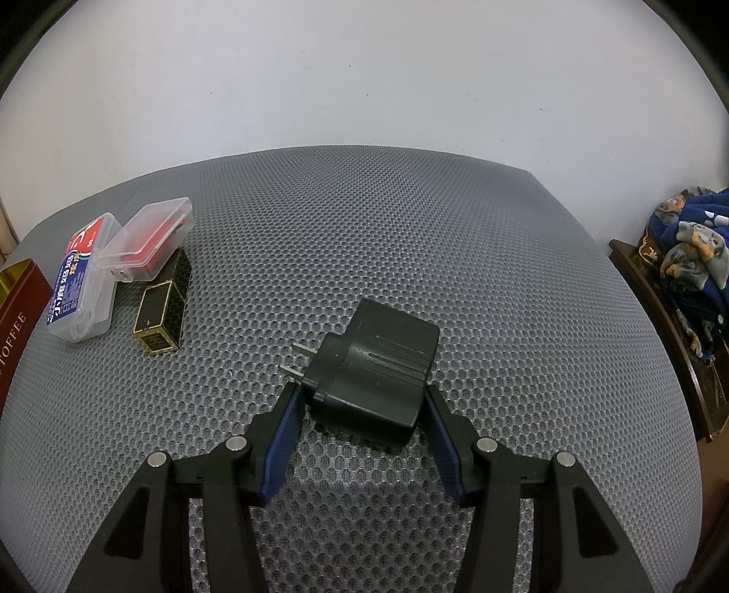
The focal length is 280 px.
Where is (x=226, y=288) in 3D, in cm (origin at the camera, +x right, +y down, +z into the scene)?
(-8.9, -1.6, 17.7)

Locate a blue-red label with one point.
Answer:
(82, 285)

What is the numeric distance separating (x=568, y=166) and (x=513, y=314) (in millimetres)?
416

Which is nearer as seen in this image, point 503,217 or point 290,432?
point 290,432

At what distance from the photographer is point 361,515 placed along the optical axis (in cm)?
9.3

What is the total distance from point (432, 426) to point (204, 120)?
1.460 ft

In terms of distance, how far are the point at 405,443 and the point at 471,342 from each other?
0.245 feet

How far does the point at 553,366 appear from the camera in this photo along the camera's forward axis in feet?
0.444

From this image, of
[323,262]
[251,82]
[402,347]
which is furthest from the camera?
[251,82]

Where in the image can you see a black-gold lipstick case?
[162,308]

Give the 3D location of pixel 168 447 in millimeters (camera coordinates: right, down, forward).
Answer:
(-96, 68, 106)

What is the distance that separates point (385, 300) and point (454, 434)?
0.099 metres

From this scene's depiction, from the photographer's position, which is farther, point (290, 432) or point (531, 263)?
point (531, 263)

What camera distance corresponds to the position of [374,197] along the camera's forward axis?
252mm

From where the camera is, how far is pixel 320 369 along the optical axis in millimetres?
113

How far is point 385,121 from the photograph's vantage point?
12.65 inches

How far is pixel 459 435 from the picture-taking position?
8.2cm

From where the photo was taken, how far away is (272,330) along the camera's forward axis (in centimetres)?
15.4

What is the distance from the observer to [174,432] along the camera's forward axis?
0.367 ft

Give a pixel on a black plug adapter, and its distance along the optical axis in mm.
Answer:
[374, 374], 113 mm
